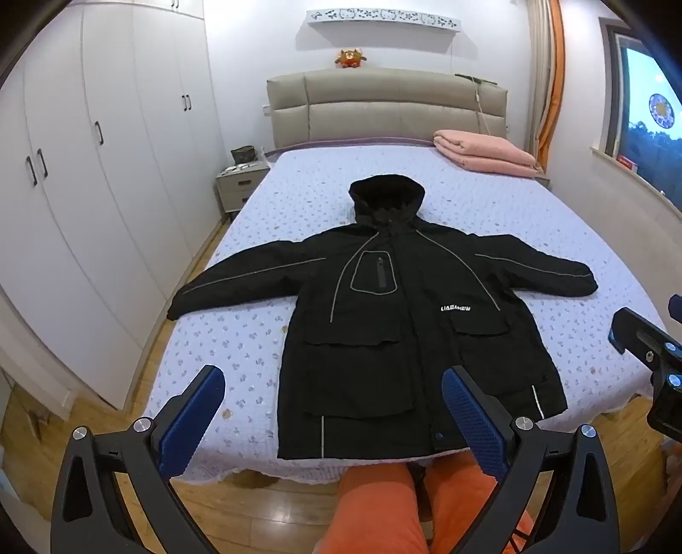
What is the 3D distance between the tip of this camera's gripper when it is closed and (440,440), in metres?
0.305

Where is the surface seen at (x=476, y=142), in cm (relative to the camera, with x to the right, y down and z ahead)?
(83.7, -88.0, 121.4)

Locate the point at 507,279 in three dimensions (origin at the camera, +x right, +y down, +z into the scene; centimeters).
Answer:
(41.7, -2.9, 53.8)

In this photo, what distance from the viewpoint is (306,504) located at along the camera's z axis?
0.722 meters

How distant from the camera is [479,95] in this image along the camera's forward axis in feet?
4.524

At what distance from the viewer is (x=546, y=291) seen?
0.540 m

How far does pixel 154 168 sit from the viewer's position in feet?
3.712

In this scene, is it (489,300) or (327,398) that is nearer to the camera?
(327,398)

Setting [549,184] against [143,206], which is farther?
[549,184]

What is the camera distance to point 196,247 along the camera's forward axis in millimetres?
1684

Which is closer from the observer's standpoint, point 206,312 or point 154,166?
point 206,312

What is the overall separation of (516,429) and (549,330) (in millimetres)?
592

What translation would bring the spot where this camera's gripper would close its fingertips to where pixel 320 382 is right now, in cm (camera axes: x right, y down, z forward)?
(-2.4, 11.5, 28.6)

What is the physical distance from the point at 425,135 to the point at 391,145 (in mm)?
284

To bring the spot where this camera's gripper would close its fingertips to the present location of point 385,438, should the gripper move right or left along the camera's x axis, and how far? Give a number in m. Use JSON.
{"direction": "right", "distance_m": 0.075}

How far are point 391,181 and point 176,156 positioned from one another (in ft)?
4.676

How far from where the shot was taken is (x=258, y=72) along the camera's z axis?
1.518 meters

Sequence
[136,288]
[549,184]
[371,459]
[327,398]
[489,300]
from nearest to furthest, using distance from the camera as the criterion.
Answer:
[371,459] → [327,398] → [489,300] → [136,288] → [549,184]

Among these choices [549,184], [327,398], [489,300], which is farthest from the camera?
[549,184]

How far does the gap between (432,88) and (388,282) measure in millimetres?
1790

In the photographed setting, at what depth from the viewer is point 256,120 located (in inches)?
71.43

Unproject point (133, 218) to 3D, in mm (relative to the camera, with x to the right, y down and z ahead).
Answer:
(-1034, -373, 1016)

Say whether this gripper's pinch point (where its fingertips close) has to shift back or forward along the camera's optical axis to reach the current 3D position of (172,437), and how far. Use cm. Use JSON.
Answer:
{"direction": "back", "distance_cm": 6.8}

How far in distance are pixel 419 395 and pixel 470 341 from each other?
14.5cm

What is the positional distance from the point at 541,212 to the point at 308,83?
170.2 centimetres

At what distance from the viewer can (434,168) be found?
129.0 centimetres

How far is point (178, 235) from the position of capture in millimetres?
1455
